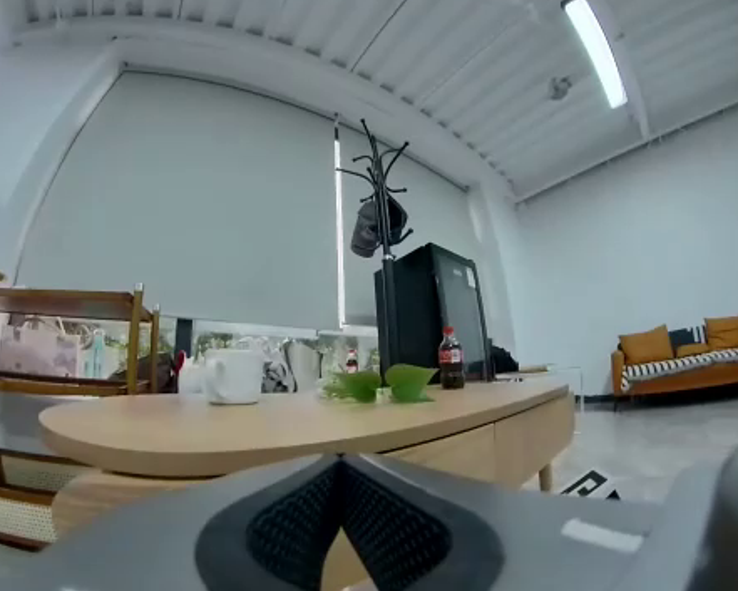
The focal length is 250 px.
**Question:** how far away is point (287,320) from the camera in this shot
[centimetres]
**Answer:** About 129.0 cm.

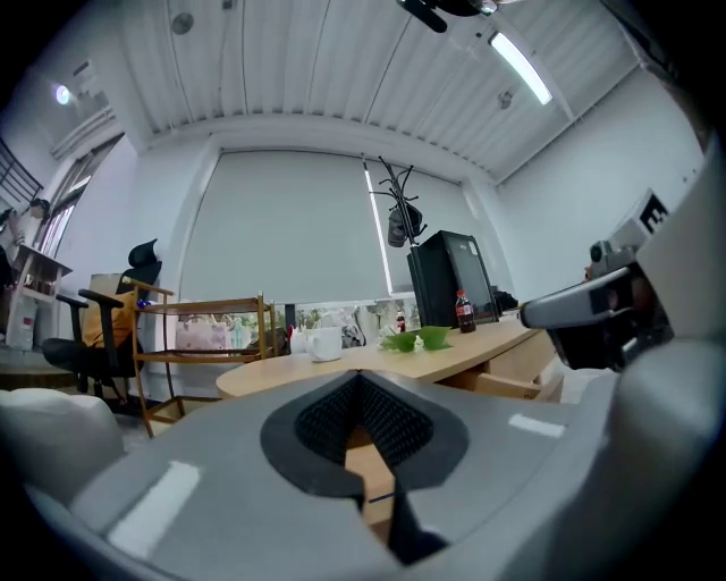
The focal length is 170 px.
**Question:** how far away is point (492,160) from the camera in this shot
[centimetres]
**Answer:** About 225.9 cm.

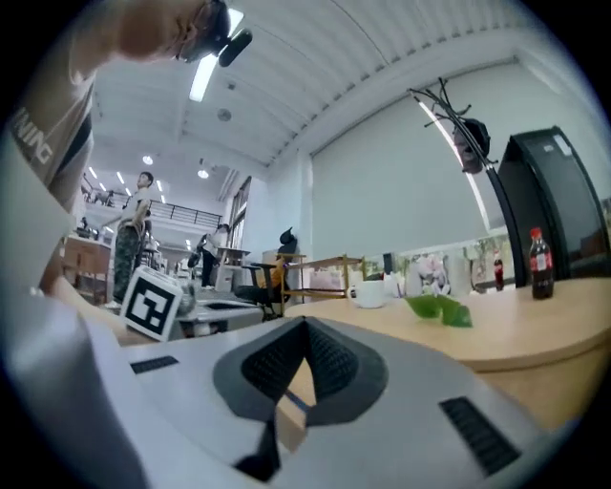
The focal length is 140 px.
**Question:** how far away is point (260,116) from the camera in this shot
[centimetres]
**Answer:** About 180.2 cm.

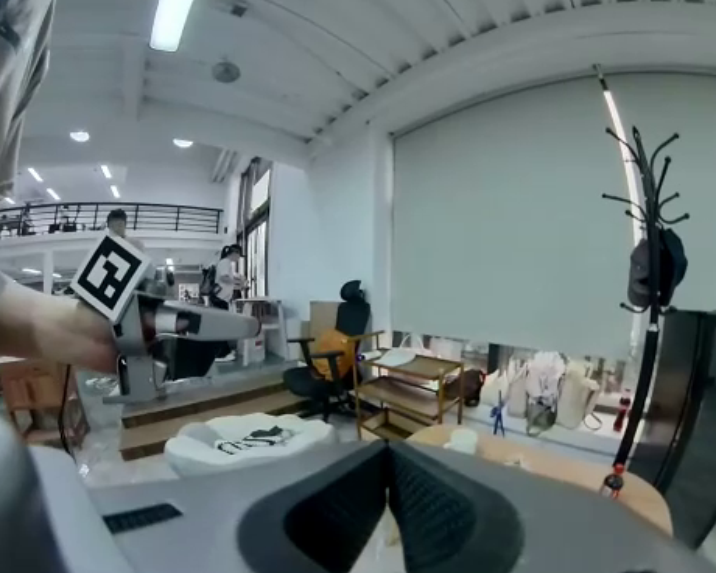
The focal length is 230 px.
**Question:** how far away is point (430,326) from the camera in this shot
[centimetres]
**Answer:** About 175.0 cm.

